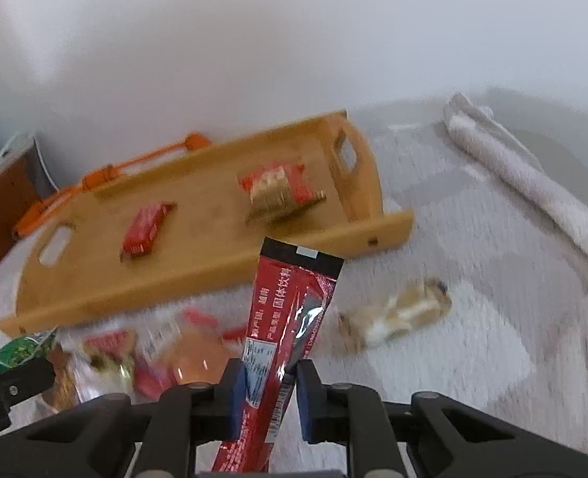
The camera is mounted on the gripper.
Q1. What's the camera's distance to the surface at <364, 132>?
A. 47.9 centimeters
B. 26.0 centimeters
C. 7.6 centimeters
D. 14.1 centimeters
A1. A

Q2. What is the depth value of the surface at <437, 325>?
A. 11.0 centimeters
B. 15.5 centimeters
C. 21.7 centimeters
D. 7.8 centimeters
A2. C

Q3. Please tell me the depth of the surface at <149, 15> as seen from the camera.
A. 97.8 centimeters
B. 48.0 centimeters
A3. B

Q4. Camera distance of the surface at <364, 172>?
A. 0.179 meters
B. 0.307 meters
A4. B

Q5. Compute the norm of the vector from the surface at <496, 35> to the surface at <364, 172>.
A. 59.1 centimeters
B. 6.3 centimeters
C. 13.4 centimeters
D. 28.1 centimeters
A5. D

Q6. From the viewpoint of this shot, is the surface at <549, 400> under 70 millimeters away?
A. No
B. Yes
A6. A

